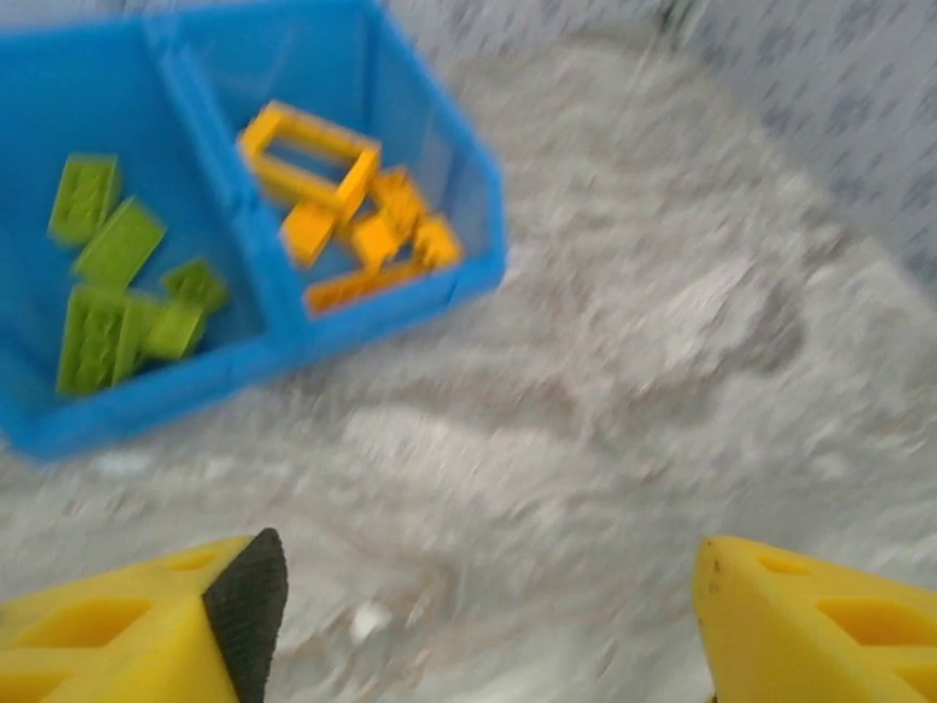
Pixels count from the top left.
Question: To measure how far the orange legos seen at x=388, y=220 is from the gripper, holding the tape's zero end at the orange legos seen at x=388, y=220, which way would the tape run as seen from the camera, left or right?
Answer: right

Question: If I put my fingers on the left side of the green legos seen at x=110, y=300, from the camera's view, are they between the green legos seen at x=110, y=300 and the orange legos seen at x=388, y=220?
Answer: no

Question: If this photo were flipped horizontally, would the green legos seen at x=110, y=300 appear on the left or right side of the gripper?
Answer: right

